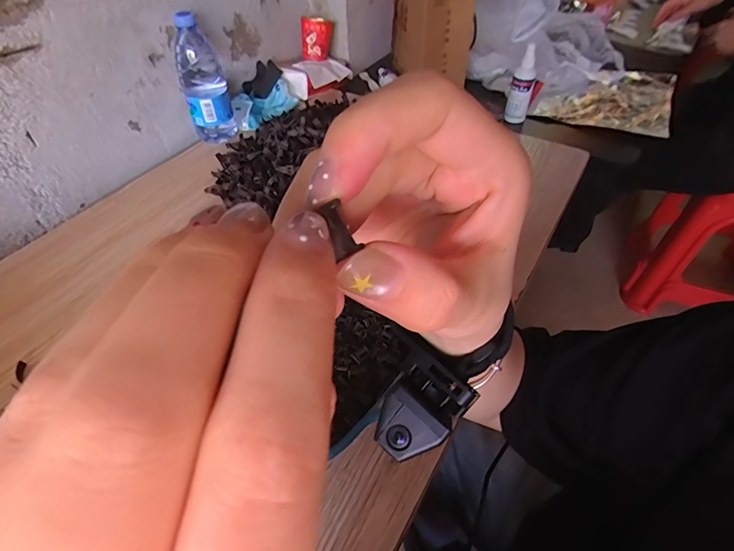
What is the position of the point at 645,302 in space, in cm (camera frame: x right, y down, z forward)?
(90.4, 8.6, 137.0)

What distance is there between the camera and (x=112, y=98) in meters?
0.624

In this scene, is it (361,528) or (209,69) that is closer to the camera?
(361,528)

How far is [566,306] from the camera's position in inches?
54.47

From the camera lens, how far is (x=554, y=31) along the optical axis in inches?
37.44

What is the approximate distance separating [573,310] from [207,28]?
1.281 meters

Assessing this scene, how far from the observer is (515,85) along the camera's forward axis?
2.429 feet

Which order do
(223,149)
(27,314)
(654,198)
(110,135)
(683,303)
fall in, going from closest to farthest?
(27,314), (110,135), (223,149), (683,303), (654,198)

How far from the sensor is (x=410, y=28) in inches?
31.14

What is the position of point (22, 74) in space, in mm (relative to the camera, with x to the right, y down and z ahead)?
(-425, -248, 522)

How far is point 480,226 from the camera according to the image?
125mm

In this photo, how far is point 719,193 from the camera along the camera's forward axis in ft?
3.611

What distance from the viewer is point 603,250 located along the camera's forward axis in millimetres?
1615

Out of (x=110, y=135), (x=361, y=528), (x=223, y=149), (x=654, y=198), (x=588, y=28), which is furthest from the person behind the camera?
(x=654, y=198)

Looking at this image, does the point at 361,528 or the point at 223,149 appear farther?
the point at 223,149

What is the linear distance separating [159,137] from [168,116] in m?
0.038

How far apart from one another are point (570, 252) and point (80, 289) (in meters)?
1.519

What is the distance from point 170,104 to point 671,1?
1.204m

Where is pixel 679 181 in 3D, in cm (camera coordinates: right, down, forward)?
(82.2, -24.6, 110.8)

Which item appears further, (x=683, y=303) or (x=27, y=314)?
(x=683, y=303)

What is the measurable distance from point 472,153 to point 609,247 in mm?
1748

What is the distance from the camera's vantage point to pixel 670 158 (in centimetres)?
103.1

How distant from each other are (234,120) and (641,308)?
4.430 feet
